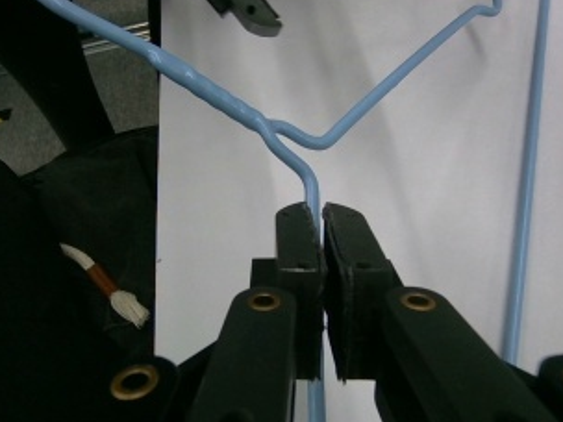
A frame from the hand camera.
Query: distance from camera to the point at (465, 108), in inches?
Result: Approx. 7.8 in
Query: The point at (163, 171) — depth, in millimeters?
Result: Approx. 206 mm
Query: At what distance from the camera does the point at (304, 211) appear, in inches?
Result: Approx. 3.9 in
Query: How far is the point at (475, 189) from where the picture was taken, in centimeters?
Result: Approx. 17.8 cm
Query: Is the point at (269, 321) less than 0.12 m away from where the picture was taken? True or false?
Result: True
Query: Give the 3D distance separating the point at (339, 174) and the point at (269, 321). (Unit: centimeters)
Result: Approx. 13.4 cm
